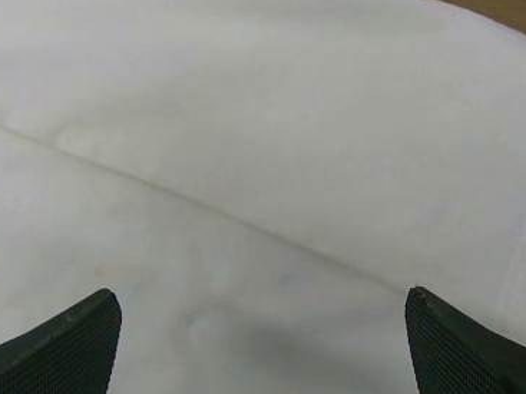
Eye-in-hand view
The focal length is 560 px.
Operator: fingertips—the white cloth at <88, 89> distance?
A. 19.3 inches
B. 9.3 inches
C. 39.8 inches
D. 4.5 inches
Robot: D.
